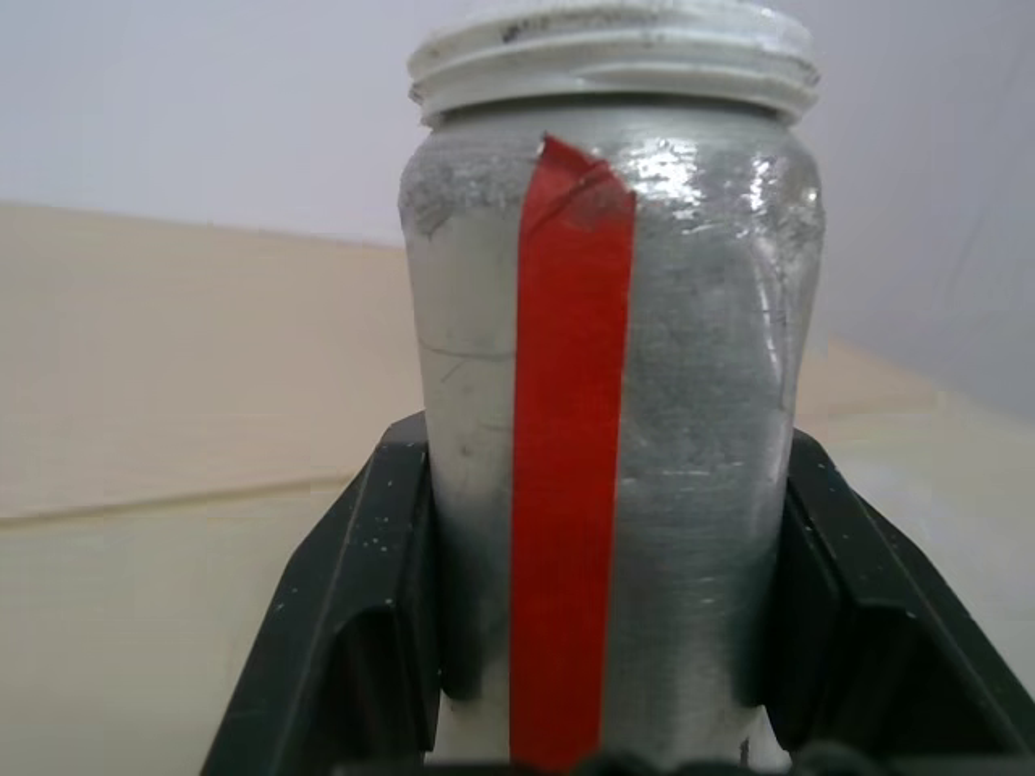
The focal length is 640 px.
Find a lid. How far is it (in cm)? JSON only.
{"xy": [728, 49], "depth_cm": 5.6}
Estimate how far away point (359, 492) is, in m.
0.070
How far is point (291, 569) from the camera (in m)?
0.062
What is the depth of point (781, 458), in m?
0.065
